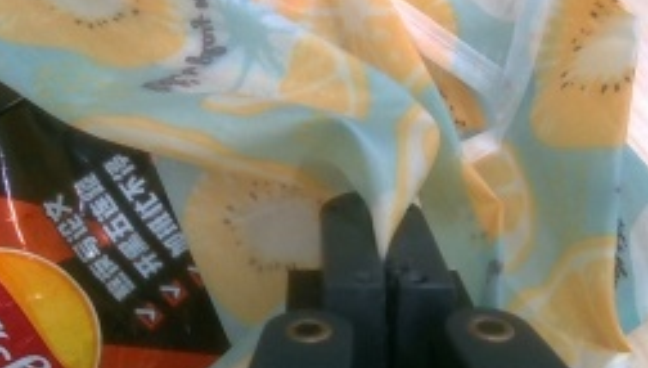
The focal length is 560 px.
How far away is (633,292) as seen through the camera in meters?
0.18

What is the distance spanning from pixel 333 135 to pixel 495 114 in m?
0.09

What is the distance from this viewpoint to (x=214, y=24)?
13.3cm

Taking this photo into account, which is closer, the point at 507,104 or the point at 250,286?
the point at 250,286

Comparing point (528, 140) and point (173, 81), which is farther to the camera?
point (528, 140)

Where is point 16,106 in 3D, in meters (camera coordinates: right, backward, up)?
(-0.070, -0.125, 0.017)

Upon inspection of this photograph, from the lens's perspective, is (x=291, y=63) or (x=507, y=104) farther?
(x=507, y=104)

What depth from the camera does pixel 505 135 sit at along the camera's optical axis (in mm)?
174

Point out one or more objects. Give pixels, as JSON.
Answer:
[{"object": "chip packet", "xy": [11, 279]}]

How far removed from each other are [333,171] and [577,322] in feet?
0.29

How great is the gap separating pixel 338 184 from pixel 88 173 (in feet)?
0.19

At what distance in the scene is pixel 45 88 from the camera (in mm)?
110

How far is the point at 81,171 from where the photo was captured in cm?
12.5

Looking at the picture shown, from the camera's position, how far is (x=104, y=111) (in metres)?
0.11

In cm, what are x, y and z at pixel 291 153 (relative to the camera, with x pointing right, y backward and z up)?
(-0.7, -11.5, 0.6)

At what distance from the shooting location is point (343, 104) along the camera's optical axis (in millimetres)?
118

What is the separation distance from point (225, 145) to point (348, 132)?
2.5cm

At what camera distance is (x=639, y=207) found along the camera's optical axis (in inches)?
7.08
